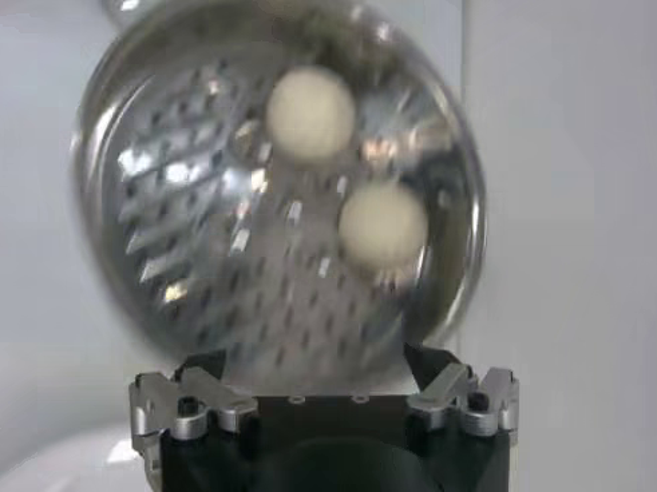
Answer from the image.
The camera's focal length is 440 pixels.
Give me the direct distance from the steamer at x=201, y=253 to the point at x=183, y=326. In millimeters, please.
roughly 57 millimetres
Which one's nearer, the steamer at x=201, y=253 or the point at x=48, y=182?
the steamer at x=201, y=253
Please report the distance between the lens and the point at x=555, y=127. In millimeters, please.
roughly 653 millimetres
So how far is the point at x=111, y=312 from the point at x=48, y=182? In millimeters, please.
roughly 147 millimetres
Does the point at x=241, y=223 appear closer to the camera than the point at x=111, y=312 in this picture?
yes
How far is the point at x=462, y=122 from where the picture was taken? In millimeters, please.
roughly 367 millimetres
What is the distance between the camera and the point at x=151, y=195? In millimeters, please.
roughly 321 millimetres
How much distance separates the camera from the point at x=183, y=326? In millimeters, please.
roughly 316 millimetres
